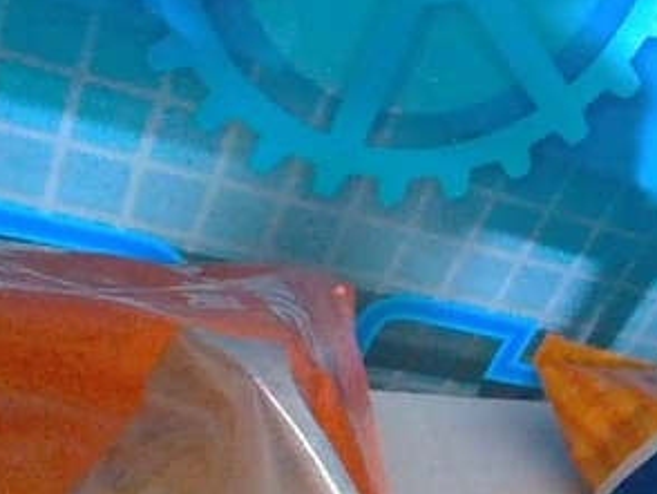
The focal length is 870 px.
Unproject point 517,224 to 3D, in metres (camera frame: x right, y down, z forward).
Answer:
(0.109, -0.013, 0.497)

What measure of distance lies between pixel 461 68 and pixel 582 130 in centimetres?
8.3

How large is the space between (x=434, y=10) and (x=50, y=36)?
176mm

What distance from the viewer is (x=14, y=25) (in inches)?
15.24

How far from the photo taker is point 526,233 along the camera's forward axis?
0.501 metres

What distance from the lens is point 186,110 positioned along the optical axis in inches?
16.67

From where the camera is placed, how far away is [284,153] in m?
0.445

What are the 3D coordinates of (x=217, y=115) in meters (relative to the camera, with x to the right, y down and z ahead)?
(-0.053, -0.063, 0.428)

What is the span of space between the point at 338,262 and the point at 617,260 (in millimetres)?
176

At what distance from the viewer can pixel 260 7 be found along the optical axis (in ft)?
1.321

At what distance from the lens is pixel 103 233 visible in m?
0.448

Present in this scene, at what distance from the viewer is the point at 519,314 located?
1.756 feet

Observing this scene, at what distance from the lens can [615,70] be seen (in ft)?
1.486

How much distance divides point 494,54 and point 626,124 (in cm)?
9.3

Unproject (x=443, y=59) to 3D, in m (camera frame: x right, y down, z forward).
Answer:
(0.058, -0.093, 0.433)

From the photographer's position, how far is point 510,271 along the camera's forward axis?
20.25 inches
